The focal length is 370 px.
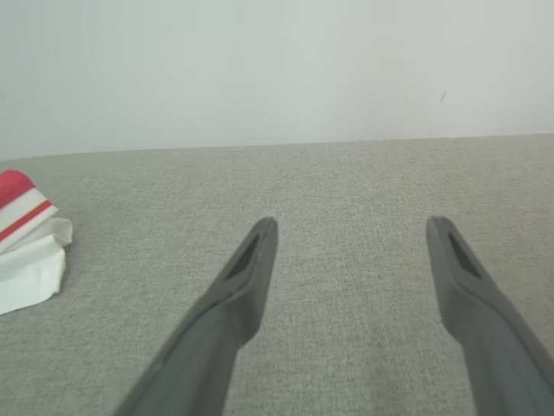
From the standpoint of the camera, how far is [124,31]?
1.628 feet

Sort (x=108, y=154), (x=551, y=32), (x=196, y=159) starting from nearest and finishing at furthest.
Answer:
(x=196, y=159) < (x=108, y=154) < (x=551, y=32)

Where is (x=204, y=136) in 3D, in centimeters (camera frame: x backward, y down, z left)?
(-55.7, -10.1, 10.0)

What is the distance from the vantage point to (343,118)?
1.759 feet

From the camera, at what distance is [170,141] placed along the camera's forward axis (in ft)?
1.84

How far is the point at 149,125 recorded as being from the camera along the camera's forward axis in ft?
1.81

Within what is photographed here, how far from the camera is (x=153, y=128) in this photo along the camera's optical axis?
55.4 cm

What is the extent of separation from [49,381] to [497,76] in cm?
59.0

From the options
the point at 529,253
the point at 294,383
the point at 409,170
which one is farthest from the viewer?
the point at 409,170

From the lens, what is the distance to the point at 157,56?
508mm

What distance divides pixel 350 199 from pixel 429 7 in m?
0.35

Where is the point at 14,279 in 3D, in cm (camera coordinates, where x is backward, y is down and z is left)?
(-21.5, 3.7, 13.5)

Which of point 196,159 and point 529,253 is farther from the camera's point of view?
point 196,159

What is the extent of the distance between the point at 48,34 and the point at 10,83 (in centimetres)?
8.6

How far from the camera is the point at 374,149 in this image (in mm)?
354

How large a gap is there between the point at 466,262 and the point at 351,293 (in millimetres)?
111

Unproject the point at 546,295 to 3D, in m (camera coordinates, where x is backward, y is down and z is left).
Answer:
(-0.172, 0.047, -0.142)

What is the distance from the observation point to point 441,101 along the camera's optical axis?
0.52 meters

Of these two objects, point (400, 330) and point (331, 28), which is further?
point (331, 28)

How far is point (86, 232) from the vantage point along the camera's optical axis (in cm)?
26.4

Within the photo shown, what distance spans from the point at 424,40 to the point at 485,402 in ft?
1.70

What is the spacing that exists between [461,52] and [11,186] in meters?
0.52

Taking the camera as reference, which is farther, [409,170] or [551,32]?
[551,32]
